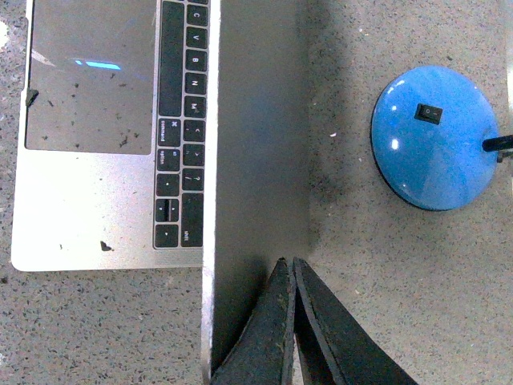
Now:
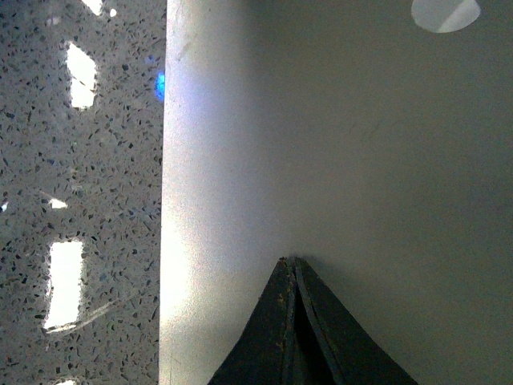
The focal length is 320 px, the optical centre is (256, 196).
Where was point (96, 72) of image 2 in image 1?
out of view
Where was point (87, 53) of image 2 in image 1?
out of view
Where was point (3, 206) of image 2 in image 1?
out of view
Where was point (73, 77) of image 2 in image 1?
out of view
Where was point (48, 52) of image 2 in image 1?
out of view
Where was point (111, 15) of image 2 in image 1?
out of view
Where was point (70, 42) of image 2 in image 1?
out of view
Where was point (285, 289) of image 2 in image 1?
on the gripper
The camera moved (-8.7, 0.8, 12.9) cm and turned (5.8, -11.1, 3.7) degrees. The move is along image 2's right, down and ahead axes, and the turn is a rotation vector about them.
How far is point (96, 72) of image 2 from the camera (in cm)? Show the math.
Match in image 1: out of view, so can't triangulate
Depth ≈ 13.2 cm
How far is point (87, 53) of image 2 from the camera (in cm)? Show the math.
Match in image 1: out of view, so can't triangulate
Depth ≈ 13.4 cm
